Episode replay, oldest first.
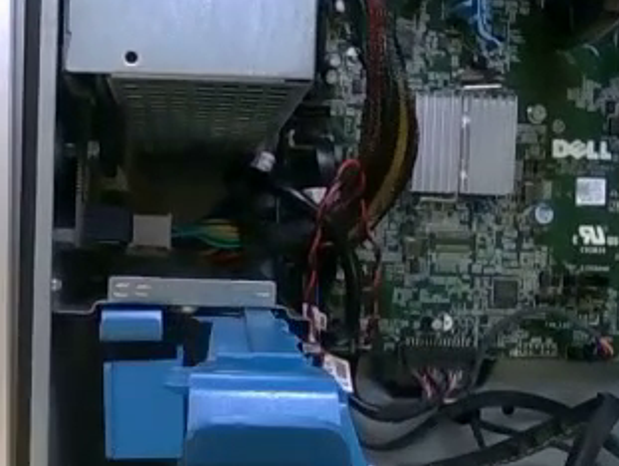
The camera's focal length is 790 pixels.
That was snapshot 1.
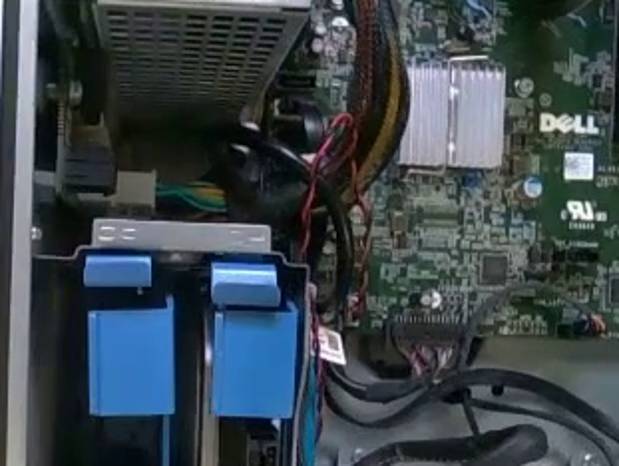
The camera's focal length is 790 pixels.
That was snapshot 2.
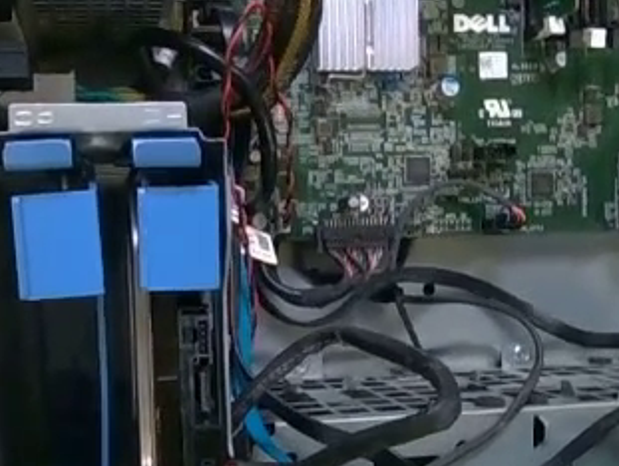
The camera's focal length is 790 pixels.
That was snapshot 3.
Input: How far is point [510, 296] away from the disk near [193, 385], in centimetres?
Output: Around 21.2 centimeters.
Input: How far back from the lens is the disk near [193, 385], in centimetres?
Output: I'd estimate 20.1 centimeters.
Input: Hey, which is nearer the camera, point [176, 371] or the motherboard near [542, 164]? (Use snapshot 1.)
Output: Point [176, 371], by the look of it.
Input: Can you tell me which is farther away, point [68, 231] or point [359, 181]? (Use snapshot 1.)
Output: The more distant is point [359, 181].
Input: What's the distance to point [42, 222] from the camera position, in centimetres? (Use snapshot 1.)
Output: It's roughly 18.6 centimeters from the lens.
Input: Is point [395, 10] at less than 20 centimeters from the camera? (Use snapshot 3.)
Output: No
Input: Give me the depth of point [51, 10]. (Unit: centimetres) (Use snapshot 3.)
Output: Roughly 27.3 centimeters from the viewpoint.
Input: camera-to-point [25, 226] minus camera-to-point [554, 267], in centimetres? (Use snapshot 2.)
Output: Close to -18.5 centimeters.
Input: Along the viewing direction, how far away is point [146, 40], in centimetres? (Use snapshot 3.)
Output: 26.8 centimeters or so.
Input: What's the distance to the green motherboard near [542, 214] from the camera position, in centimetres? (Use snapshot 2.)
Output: I'd estimate 35.8 centimeters.
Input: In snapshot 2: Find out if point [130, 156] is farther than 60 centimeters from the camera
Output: No
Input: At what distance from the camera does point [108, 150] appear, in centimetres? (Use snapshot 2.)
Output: Roughly 20.9 centimeters from the viewpoint.
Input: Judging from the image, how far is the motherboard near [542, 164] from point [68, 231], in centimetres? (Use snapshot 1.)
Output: Close to 22.7 centimeters.
